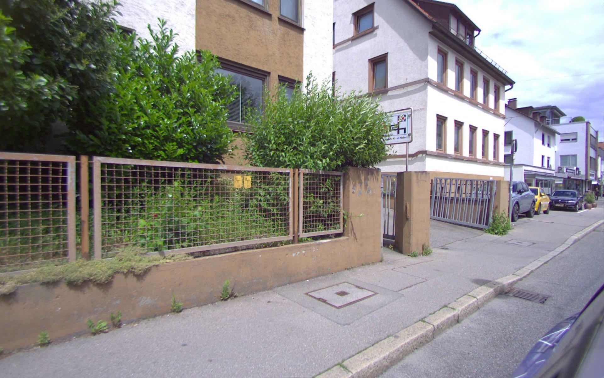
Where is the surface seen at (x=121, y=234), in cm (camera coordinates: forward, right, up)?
(379, -214, -58)

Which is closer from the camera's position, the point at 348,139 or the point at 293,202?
the point at 293,202

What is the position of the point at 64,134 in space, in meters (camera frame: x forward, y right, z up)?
(3.59, -2.68, 0.57)

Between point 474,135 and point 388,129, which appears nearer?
point 388,129

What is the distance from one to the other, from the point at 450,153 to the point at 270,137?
1154 centimetres

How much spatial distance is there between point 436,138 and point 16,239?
13.7m

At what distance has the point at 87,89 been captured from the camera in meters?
3.20

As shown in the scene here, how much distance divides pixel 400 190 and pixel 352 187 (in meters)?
2.25

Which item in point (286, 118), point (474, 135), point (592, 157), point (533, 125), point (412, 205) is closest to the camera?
point (286, 118)

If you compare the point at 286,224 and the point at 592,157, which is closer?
the point at 286,224

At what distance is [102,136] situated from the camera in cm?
370

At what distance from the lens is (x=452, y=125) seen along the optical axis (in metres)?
14.4

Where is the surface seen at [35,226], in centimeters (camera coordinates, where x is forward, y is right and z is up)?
(299, -251, -38)

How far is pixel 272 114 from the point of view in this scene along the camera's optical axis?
618 cm

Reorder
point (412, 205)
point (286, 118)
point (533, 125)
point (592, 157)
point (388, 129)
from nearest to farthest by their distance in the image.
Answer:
1. point (286, 118)
2. point (388, 129)
3. point (412, 205)
4. point (533, 125)
5. point (592, 157)

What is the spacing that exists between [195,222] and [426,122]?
38.0 ft

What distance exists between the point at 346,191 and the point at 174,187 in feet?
8.71

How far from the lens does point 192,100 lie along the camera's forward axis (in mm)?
4483

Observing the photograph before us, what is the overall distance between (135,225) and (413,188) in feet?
16.4

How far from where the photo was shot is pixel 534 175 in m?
22.2

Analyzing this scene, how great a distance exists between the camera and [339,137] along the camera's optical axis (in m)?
4.91

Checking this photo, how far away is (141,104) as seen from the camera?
407cm

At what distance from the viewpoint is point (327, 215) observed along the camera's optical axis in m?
4.86
